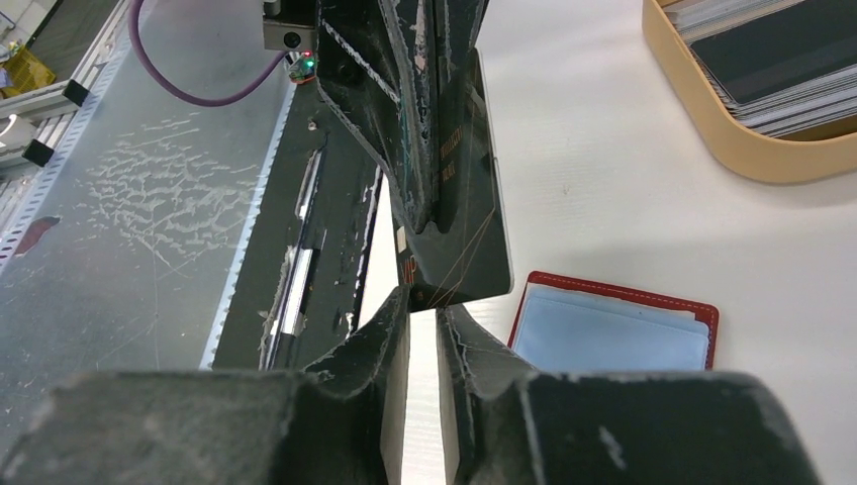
Left/right offset of the red card holder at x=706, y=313 with respect to the end effector? In centimeters, please.
Roughly 15.1cm right for the red card holder.

Left/right offset of the black credit card at x=789, y=47 with respect to the end effector? In centimeters, please.
Roughly 20.8cm right for the black credit card at x=789, y=47.

How far is it, along the gripper's heading, from the fingertips to the black credit card at x=789, y=47? In centimeters, please.
Around 16.1cm forward.

Measured only along the gripper's pointing direction, how far away from the fingertips is the red card holder? In centimeters, please.
Roughly 3.6cm ahead of the tips.

